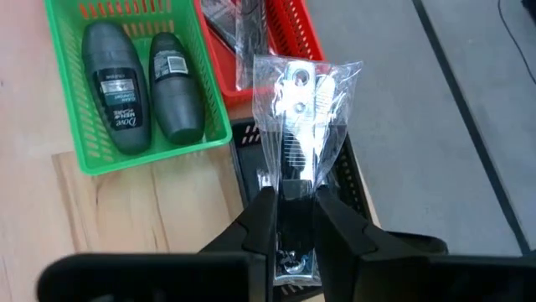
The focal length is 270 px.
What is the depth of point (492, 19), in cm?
171.4
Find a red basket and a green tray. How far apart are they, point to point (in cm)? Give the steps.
Red basket: pixel (295, 43), depth ≈ 28.9 cm
Green tray: pixel (147, 17), depth ≈ 25.3 cm
Difference across the image ≈ 14.3 cm
Depth difference = 28.9 - 25.3 = 3.6 cm
Total distance = sqrt(difference across the image^2 + depth difference^2) = sqrt(14.3^2 + 3.6^2) = 14.7 cm
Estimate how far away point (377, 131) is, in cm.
131.3
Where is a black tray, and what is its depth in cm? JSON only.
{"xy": [246, 148], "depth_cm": 28.1}
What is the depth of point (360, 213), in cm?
25.6
